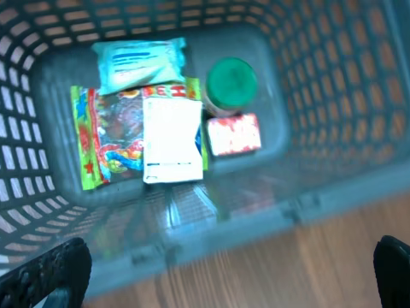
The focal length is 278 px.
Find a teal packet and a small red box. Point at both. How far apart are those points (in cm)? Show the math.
Teal packet: pixel (138, 62), depth ≈ 37.8 cm
Small red box: pixel (233, 135), depth ≈ 41.2 cm
Gap in the image plane ≈ 16.2 cm
Depth gap = 41.2 − 37.8 = 3.4 cm
Straight-line distance = √(gap in the image plane² + depth gap²) = √(16.2² + 3.4²) = 16.6 cm
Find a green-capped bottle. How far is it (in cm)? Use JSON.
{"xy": [232, 81], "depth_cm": 36.0}
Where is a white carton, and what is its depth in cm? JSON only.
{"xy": [171, 139], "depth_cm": 37.3}
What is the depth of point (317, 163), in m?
0.322
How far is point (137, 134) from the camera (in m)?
0.378
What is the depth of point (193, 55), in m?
0.432
